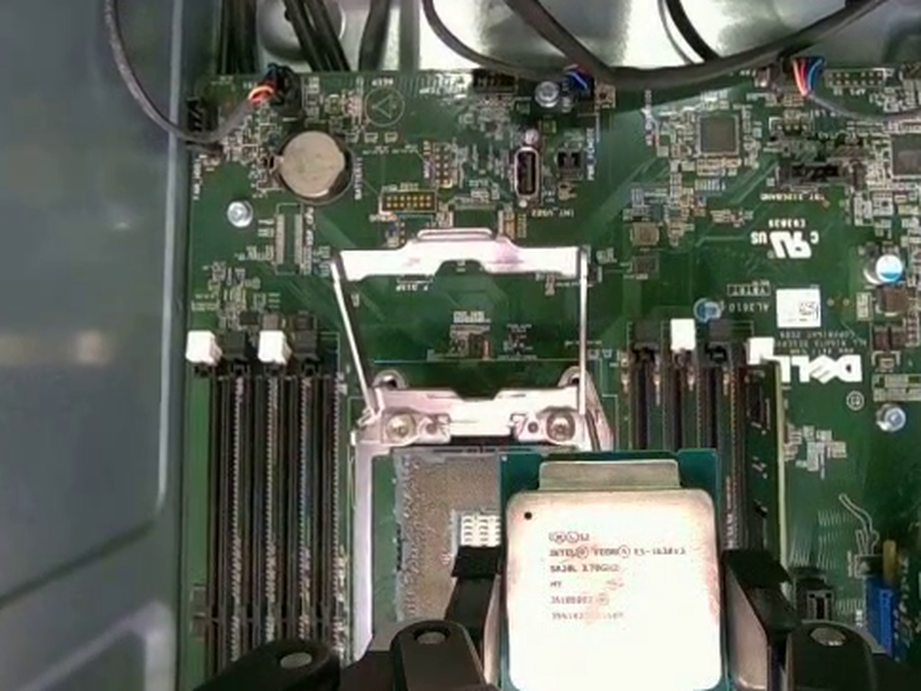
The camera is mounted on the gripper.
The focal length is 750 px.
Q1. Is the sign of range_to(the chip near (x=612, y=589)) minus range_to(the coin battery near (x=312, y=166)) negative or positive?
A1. negative

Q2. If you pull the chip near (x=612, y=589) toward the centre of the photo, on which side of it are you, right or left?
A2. left

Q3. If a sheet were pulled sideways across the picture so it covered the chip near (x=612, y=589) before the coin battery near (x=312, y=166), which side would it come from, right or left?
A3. right

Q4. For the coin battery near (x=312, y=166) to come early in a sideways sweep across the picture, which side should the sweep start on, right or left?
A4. left

